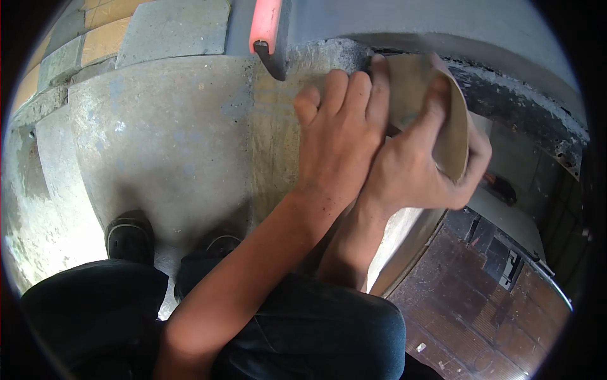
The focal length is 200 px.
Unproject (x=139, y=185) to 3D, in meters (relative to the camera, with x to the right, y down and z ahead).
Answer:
(-0.279, -0.010, 0.256)

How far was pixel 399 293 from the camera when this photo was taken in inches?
21.33

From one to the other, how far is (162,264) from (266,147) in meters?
0.37

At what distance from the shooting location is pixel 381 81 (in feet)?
0.46

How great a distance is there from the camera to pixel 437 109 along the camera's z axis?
98mm

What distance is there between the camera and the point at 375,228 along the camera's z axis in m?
0.18

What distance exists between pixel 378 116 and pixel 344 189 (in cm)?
7.1

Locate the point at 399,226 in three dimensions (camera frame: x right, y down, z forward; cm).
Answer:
(24.1, 8.5, 41.7)

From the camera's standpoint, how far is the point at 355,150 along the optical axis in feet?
0.47

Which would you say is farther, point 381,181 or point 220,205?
point 220,205

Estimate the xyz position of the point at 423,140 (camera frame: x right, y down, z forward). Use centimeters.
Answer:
(8.3, -3.4, 10.7)

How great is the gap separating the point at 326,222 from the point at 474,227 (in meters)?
0.74

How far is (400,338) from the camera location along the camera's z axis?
11.7 centimetres

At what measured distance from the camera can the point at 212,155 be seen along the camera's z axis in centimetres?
31.6

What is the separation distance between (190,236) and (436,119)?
44.3cm

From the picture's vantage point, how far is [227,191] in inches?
14.39

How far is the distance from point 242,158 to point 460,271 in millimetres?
764

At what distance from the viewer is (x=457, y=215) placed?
1.882 ft

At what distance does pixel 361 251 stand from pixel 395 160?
0.12 meters
